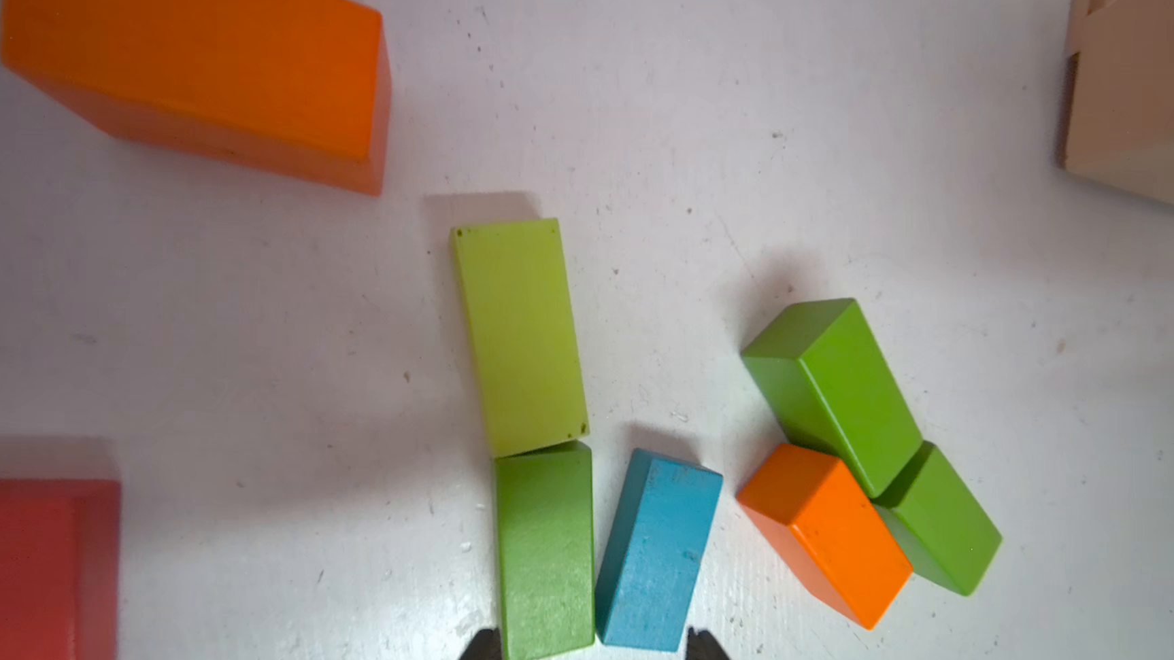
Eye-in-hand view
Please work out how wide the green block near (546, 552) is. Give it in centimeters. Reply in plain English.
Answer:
3.0 cm, roughly.
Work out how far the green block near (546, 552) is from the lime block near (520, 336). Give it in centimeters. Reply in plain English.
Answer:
Close to 6.1 cm.
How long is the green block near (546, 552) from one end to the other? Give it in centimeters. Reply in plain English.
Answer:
I'd say 6.1 cm.
